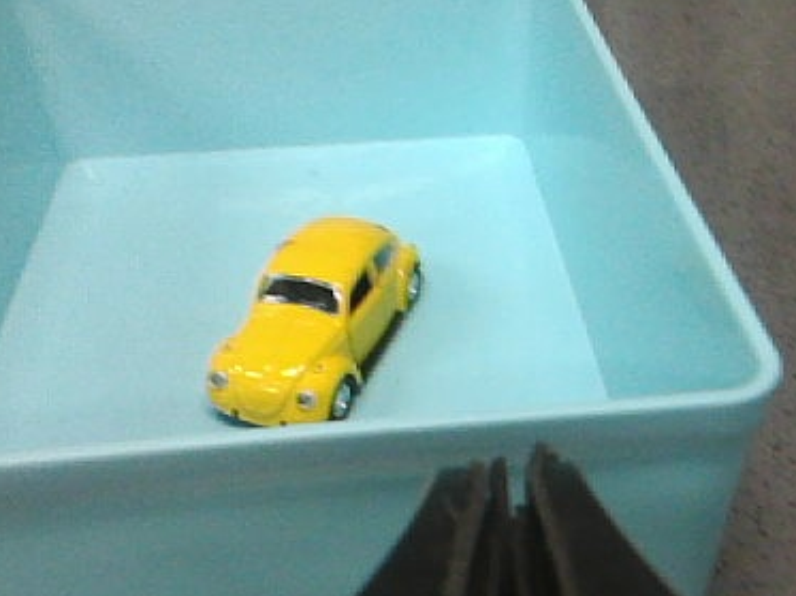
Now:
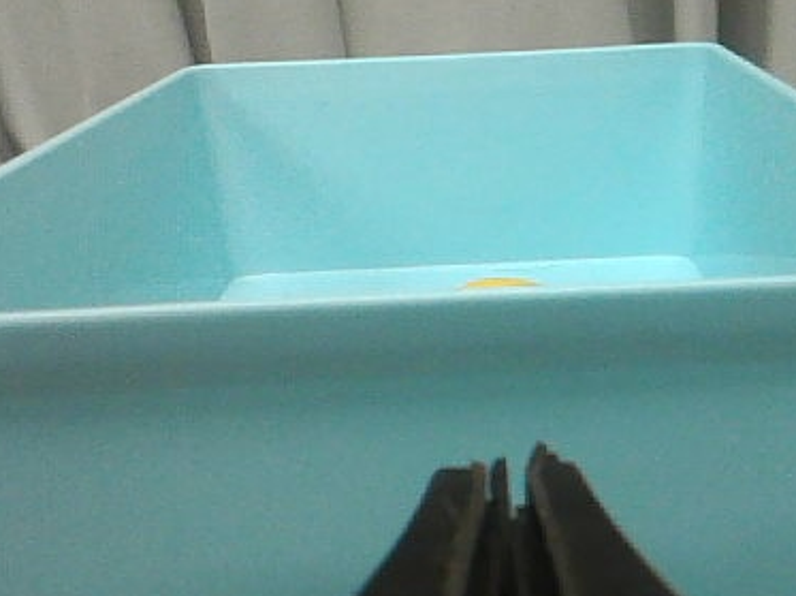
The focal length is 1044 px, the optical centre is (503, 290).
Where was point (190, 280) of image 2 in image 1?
[18, 188]
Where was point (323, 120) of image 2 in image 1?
[143, 2]
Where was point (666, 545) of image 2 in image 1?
hidden
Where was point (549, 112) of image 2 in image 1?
out of view
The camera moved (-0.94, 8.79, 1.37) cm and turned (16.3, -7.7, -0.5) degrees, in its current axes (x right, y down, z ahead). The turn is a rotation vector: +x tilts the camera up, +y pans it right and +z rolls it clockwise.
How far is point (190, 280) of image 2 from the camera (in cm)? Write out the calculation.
In image 1: (18, 188)
Lens distortion: small
With the camera's turn undone = (18, 188) rotated by (-16.3, 7.7, 0.5) degrees = (175, 482)
Parallax in y = 482 − 280 = 202 px
Pixels from centre = 482 − 290 = 192 px
Depth = (focal length × move down − pixels from centre × move ahead) ÷ parallax = (1044 × 8.79 − 192 × 1.37) ÷ 202 = (9176.76 − 263.04) ÷ 202 = 8913.72 ÷ 202 = 44.1 cm
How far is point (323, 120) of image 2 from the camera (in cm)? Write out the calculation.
In image 1: (143, 2)
Lens distortion: small
With the camera's turn undone = (143, 2) rotated by (-16.3, 7.7, 0.5) degrees = (305, 309)
Parallax in y = 309 − 120 = 189 px
Pixels from centre = 309 − 290 = 19 px
Depth = (focal length × move down − pixels from centre × move ahead) ÷ parallax = (1044 × 8.79 − 19 × 1.37) ÷ 189 = (9176.76 − 26.03) ÷ 189 = 9150.73 ÷ 189 = 48.4 cm
